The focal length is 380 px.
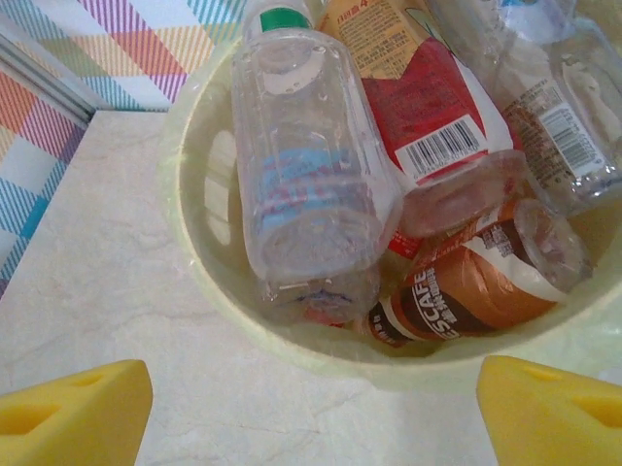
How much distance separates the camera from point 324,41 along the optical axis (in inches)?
6.56

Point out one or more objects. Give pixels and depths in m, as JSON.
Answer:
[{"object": "green cap", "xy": [284, 18], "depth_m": 0.191}, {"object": "brown-labelled bottle", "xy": [466, 286], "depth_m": 0.197}, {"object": "red label", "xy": [437, 107], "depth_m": 0.170}]

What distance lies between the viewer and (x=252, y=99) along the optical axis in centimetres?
16.0

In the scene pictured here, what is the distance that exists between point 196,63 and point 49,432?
61.4cm

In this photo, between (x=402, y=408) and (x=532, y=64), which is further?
(x=402, y=408)

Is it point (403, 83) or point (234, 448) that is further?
point (234, 448)

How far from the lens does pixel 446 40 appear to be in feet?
0.664

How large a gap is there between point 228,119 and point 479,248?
189mm

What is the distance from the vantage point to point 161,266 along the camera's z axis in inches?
23.24

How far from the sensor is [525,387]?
0.243 ft

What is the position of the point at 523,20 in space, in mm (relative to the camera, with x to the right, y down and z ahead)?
(107, -105, 186)

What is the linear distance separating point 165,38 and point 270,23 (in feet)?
1.450

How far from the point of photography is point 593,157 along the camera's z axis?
0.502 ft

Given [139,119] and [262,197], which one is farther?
[139,119]

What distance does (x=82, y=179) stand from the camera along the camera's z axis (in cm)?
72.7

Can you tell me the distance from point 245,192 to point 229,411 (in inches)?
15.96

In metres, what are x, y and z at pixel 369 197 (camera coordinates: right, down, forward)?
(0.024, -0.014, 0.142)

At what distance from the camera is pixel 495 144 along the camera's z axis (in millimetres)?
158
